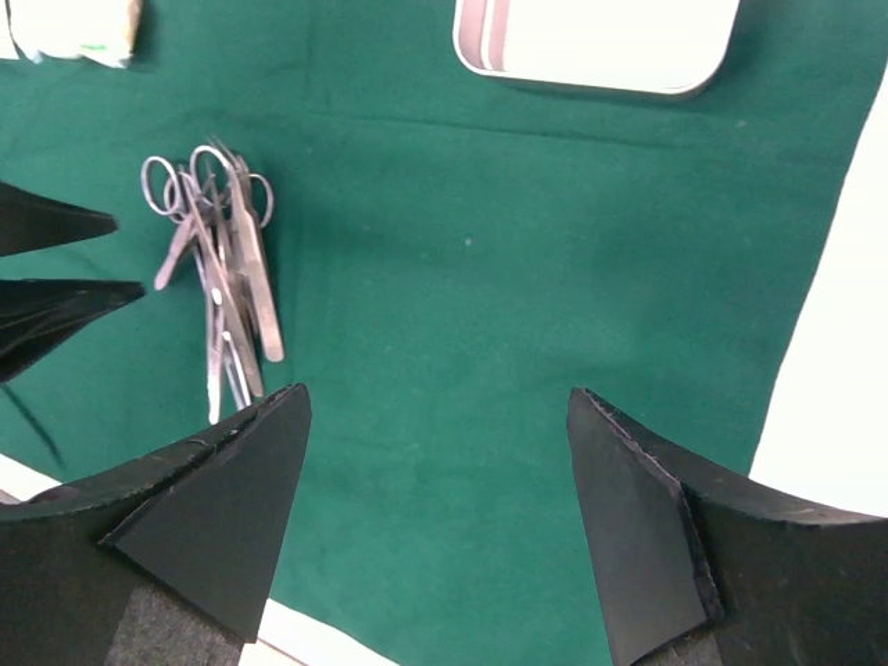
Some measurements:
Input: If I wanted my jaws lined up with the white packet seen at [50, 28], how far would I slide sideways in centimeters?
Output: 20.8cm to the left.
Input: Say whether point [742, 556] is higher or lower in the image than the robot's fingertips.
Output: Lower.
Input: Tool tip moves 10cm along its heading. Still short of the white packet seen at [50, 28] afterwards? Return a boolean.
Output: True
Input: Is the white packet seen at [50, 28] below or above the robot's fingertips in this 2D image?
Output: Above.
